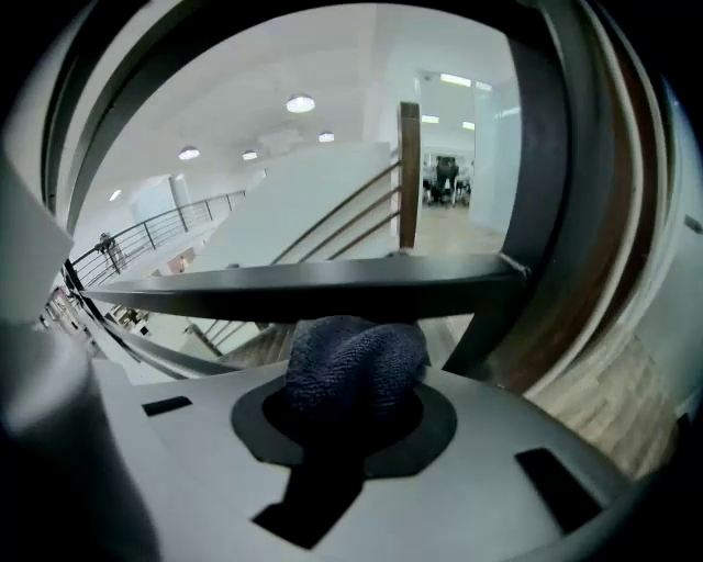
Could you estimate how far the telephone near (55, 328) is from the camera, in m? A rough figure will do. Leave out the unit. Telephone not found
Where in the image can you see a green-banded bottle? No green-banded bottle visible
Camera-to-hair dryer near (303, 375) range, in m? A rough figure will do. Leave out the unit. Not found
